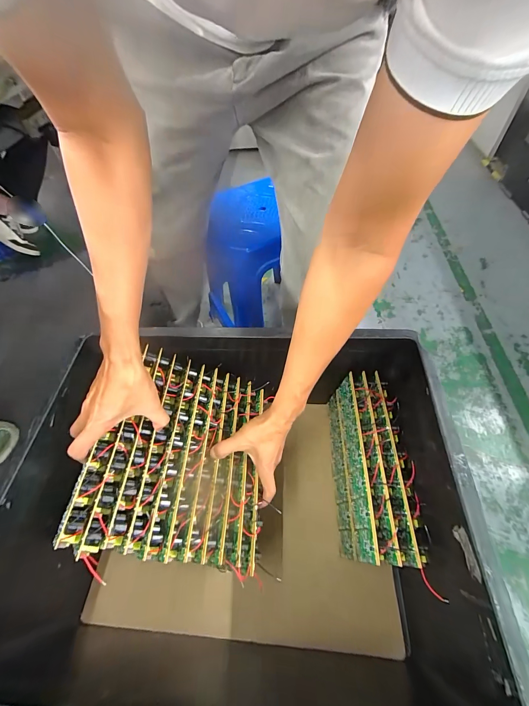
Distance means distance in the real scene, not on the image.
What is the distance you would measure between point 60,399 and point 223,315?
0.530m

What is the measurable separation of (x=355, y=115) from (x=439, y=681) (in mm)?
693

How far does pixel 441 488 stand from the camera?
1.070ft

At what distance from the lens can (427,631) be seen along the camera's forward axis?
14.71 inches

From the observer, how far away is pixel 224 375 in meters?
0.492

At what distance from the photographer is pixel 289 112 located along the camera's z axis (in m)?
0.391

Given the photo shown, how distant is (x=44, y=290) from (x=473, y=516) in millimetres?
1868

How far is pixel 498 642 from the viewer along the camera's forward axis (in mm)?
240

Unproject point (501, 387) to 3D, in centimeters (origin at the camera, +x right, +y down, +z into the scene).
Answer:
(73.7, 10.6, 87.8)

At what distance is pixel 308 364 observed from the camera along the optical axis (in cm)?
34.2

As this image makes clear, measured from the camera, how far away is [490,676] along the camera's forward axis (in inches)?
9.75

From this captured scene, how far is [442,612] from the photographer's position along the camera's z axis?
326mm

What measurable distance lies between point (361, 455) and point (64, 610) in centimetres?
48.2

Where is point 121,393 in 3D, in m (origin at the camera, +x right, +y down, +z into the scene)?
(-0.170, 0.048, 0.335)

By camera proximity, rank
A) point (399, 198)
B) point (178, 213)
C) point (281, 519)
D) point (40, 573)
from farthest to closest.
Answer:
point (178, 213)
point (281, 519)
point (40, 573)
point (399, 198)

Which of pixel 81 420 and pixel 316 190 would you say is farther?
pixel 316 190

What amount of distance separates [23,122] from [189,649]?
1526 mm

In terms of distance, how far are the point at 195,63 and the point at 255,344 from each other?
16.11 inches

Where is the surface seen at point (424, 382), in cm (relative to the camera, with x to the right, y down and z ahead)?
(21.0, 3.9, 37.1)

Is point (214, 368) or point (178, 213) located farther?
point (178, 213)

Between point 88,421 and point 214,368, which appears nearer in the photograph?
point 88,421

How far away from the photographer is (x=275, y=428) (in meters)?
0.387

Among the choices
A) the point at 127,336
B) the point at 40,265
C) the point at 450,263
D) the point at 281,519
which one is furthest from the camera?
the point at 40,265
